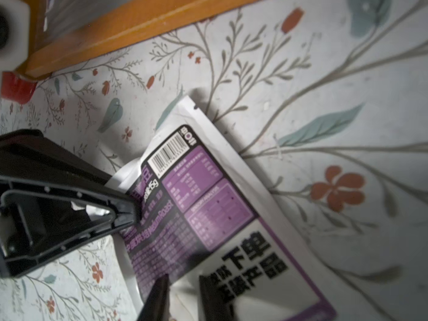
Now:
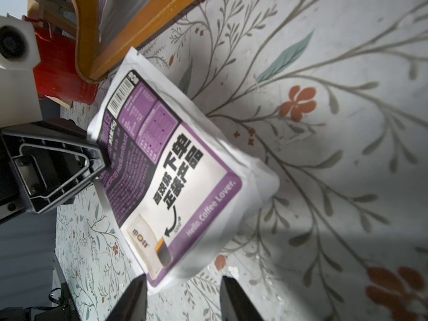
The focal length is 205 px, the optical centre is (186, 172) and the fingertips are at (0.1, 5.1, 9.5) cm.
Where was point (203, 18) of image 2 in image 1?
[201, 42]
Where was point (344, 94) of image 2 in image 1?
[406, 196]
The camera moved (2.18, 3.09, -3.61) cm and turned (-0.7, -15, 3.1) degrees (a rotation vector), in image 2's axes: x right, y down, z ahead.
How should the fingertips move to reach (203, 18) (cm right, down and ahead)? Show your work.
Match in image 1: (201, 42)
Lens distortion: small
Corrected for the turn = (201, 42) rotated by (0.7, 15, -3.1) degrees = (250, 29)
Shift in x = 250 − 203 = 47 px
Pixels from centre = 250 − 186 = 64 px
Depth = (focal length × move right − pixels from centre × move ahead) ÷ shift = (205 × 2.18 − 64 × (-3.61)) ÷ 47 = (446.9 − (-231.04)) ÷ 47 = 677.94 ÷ 47 = 14.4 cm
Right of the camera ≈ 1.2 cm
Down from the camera ≈ -10.1 cm
From the fingertips = (right, down, depth) − fingertips = (1.2, -10.1, 14.4) − (0.1, 5.1, 9.5) = (1.1, -15.2, 4.9) cm
If I closed now, would that point be between the fingertips? no
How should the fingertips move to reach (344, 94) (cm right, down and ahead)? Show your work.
Match in image 1: (406, 196)
Lens distortion: small
Corrected for the turn = (406, 196) rotated by (0.7, 15, -3.1) degrees = (573, 185)
Shift in x = 573 − 344 = 229 px
Pixels from centre = 573 − 186 = 387 px
Depth = (focal length × move right − pixels from centre × move ahead) ÷ shift = (205 × 2.18 − 387 × (-3.61)) ÷ 229 = (446.9 − (-1397.07)) ÷ 229 = 1843.97 ÷ 229 = 8.1 cm
Right of the camera ≈ 6.3 cm
Down from the camera ≈ -2.9 cm
From the fingertips = (right, down, depth) − fingertips = (6.3, -2.9, 8.1) − (0.1, 5.1, 9.5) = (6.2, -8.0, -1.4) cm
If I closed now, would that point be between the fingertips? no
